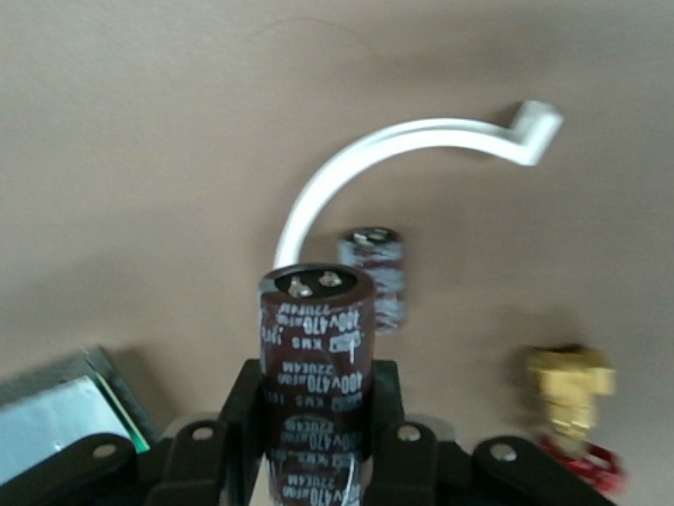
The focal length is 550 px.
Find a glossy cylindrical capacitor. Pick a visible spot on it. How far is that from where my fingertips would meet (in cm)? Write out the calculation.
Where the fingertips would meet: pixel (318, 410), depth ~ 16.4 cm
Glossy cylindrical capacitor: pixel (316, 353), depth ~ 12.6 cm
Forward = object depth - fingertip depth = 12.6 - 16.4 = -3.8 cm
Right of the fingertips ~ 0.2 cm
Down from the fingertips ~ -2.8 cm
Straight-line distance = sqrt(forward**2 + right**2 + down**2) = sqrt((-3.8)**2 + 0.2**2 + (-2.8)**2) = 4.7 cm
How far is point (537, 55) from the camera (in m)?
0.26
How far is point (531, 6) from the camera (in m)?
0.25
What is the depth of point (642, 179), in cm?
27.4
